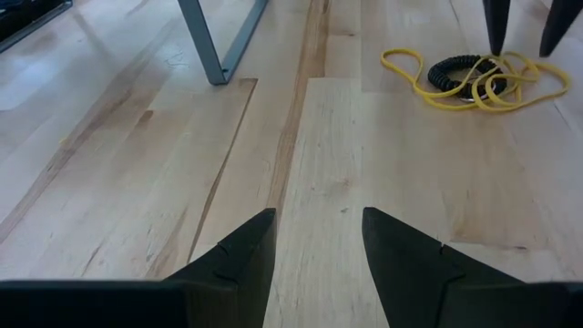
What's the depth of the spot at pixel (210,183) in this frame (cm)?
Roughly 19 centimeters from the viewpoint.
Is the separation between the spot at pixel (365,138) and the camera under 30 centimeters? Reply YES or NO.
YES
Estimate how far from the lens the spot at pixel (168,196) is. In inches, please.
It's roughly 7 inches from the lens.
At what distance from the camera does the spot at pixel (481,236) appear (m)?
I'd estimate 0.15 meters.
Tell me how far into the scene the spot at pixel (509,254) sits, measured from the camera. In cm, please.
Estimated at 14 centimeters.
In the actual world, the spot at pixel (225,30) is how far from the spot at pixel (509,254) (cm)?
Around 32 centimeters.
